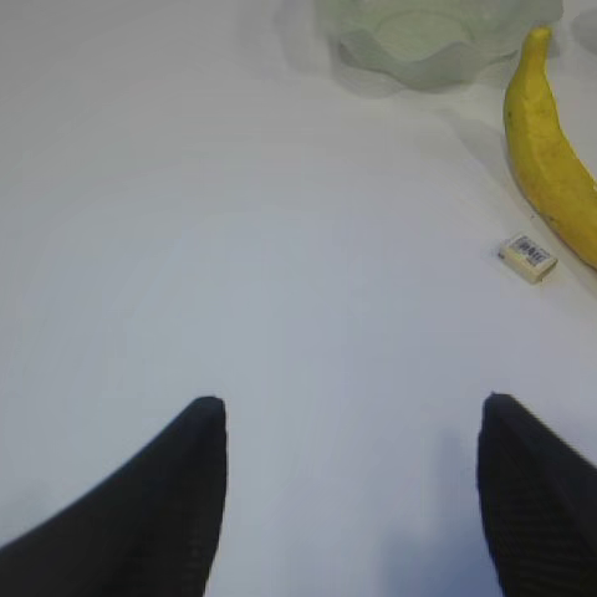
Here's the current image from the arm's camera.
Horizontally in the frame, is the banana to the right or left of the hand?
Right

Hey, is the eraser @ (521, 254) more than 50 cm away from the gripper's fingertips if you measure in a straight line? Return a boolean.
False

